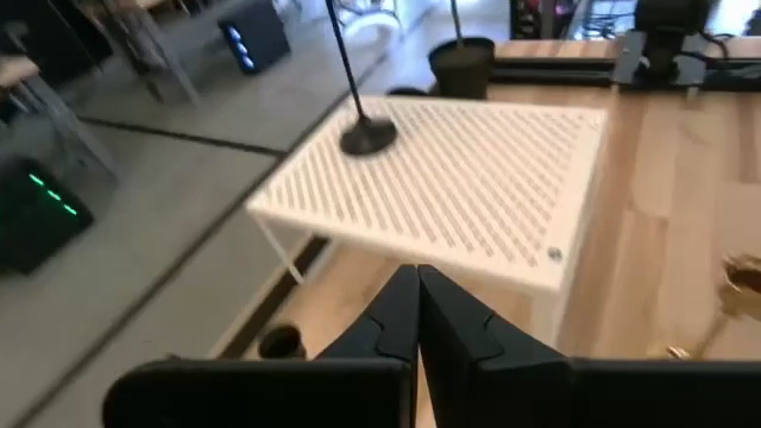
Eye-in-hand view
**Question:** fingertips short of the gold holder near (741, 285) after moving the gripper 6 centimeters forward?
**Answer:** yep

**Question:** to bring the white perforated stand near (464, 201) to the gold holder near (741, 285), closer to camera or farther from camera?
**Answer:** closer

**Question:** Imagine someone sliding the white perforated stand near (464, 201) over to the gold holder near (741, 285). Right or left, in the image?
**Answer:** right

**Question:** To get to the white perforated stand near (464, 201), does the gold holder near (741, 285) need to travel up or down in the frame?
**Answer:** up

